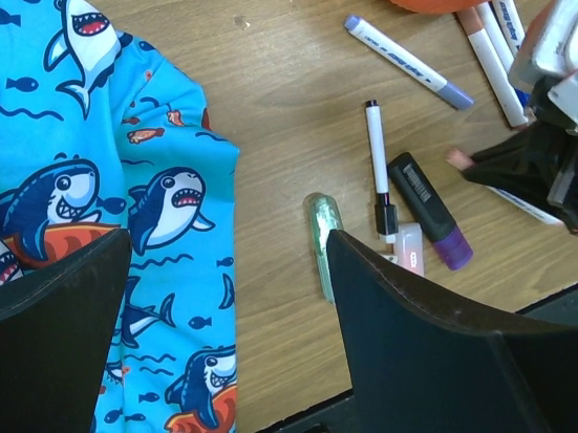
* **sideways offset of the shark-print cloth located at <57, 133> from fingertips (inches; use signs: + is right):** -4.0
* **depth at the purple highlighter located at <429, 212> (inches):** 12.7
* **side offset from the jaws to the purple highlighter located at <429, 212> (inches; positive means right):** 6.0
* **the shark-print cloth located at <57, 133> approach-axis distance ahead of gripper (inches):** 3.6
